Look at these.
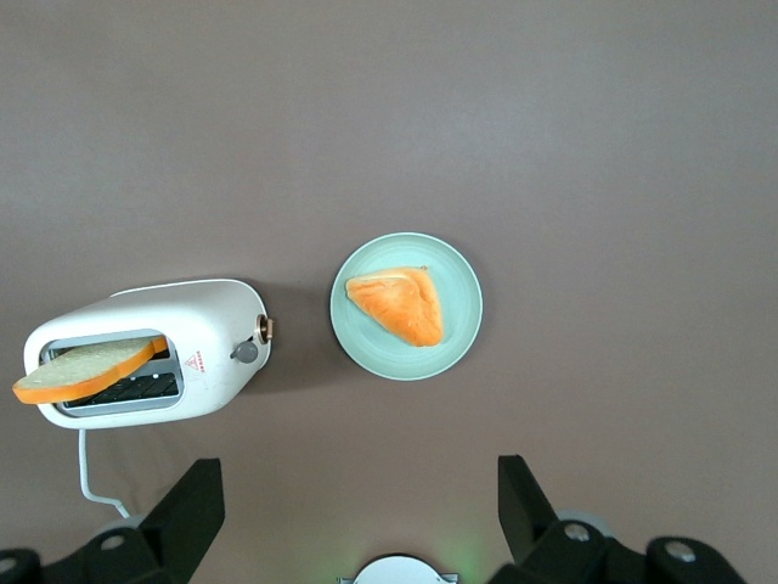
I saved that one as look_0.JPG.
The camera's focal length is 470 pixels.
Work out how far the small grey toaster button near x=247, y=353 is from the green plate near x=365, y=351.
approx. 18.1cm
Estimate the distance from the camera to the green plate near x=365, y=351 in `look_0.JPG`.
approx. 63.8cm
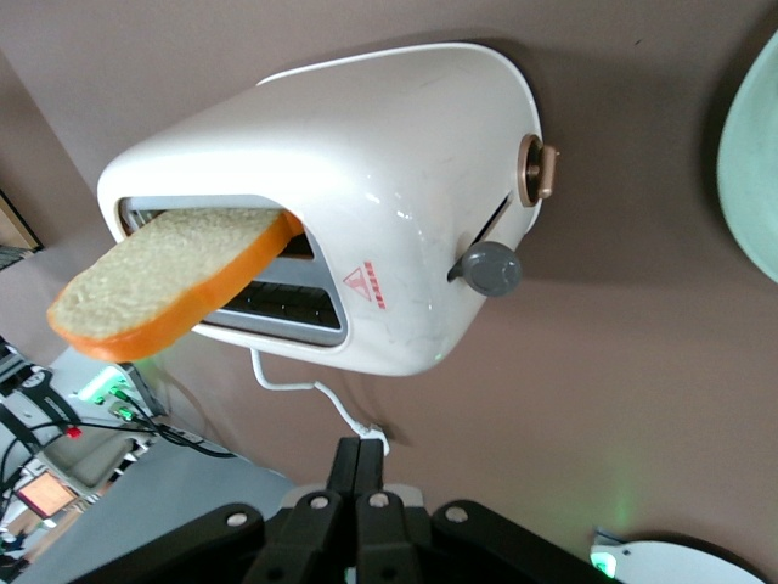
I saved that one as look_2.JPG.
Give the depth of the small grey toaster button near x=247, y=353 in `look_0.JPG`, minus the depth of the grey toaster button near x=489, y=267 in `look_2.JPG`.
32.0cm
